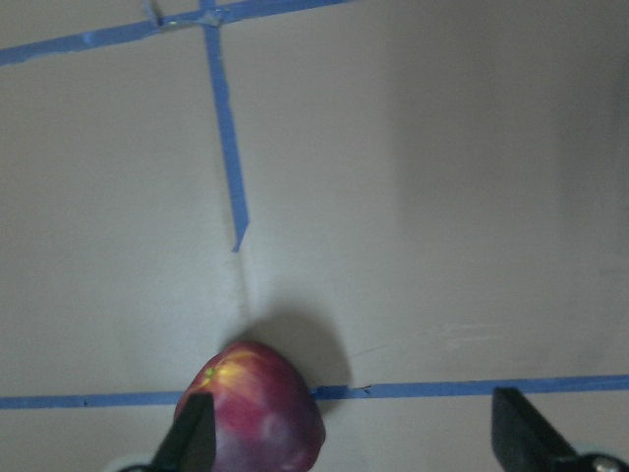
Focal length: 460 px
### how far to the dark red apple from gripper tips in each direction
3.9cm left, then 6.2cm down, then 9.8cm forward

